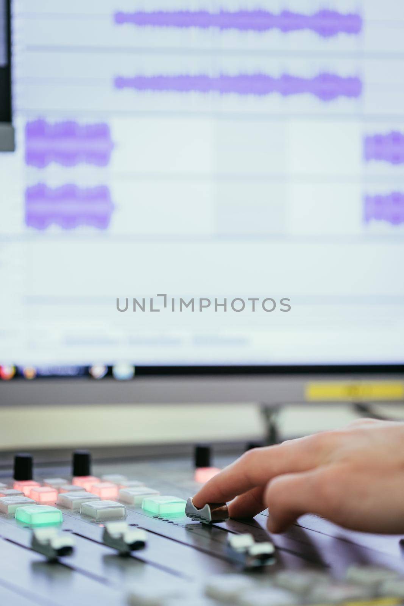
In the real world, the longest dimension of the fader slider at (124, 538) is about 2 cm.
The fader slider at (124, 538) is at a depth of 55 cm.
